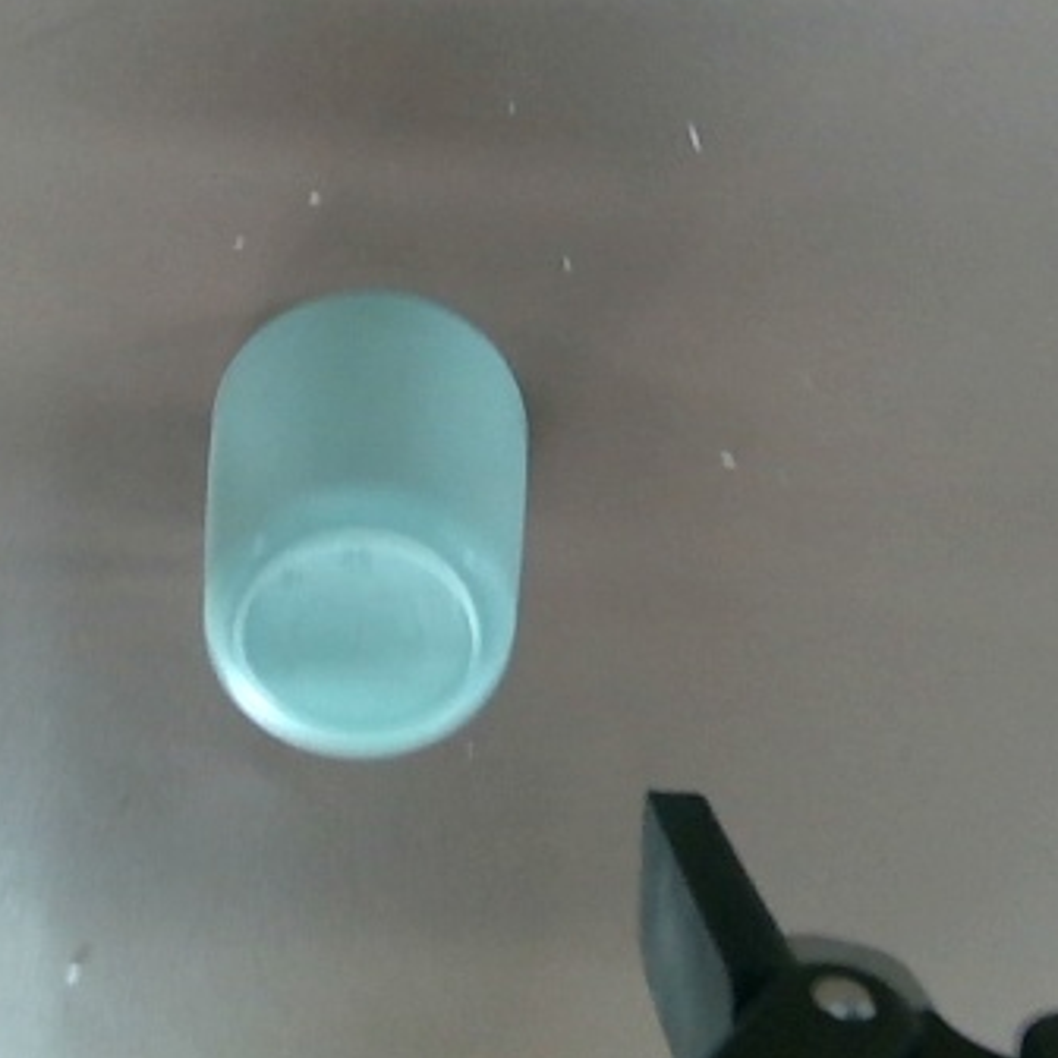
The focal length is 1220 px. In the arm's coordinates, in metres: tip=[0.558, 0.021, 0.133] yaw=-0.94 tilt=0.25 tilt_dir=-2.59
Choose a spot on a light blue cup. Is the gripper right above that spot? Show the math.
Light blue cup: pixel (373, 426)
Spot straight below the gripper: (317, 603)
Gap right in the image ≈ 0.010 m
Gap up in the image ≈ 0.022 m
Image right, in the arm's axes = (cos(yaw), sin(yaw)) = (cos(-0.94), sin(-0.94)) = (0.590, -0.808)
Image up, in the arm's axes = (-sin(yaw), cos(yaw)) = (0.808, 0.590)
Move = gap right × image right + gap up × image up = 0.010 × (0.590, -0.808) + 0.022 × (0.808, 0.590) = (0.024, 0.005) m
Goal = tip + move = (0.558, 0.021) + (0.024, 0.005) = (0.582, 0.026) m
Length of the move = √(0.024² + 0.005²) = 0.025 m
Lined up (within 0.02 m)? 0.025 ≥ 0.02, so no
